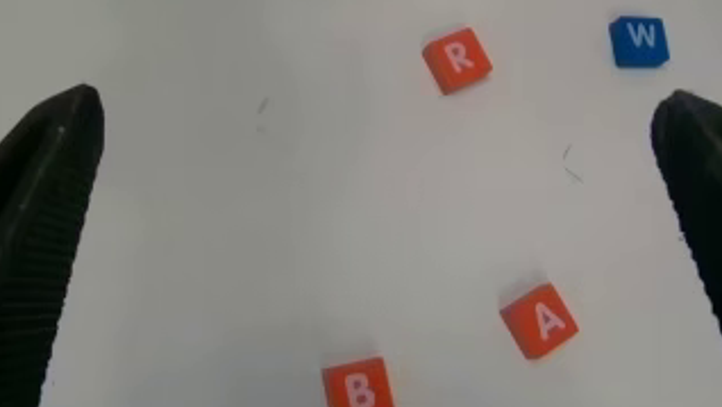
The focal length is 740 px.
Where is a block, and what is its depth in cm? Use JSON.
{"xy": [357, 380], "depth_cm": 36.1}
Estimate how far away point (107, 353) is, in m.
0.356
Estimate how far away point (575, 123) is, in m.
0.447
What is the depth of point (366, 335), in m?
0.384
